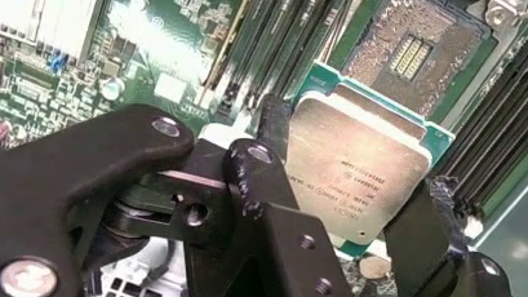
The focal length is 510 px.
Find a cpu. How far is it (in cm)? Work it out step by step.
Pixel: (356, 173)
Opposite edges: (289, 125), (401, 206)
Size in the image = √((401 − 289)² + (206 − 125)²) = 138 px
Real size ≈ 4.2 cm
Depth = focal length × real size / size in the image = 510 × 4.2 / 138 = 15.5 cm
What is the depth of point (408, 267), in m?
0.140
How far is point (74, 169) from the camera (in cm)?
8.2
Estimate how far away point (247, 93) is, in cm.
24.7
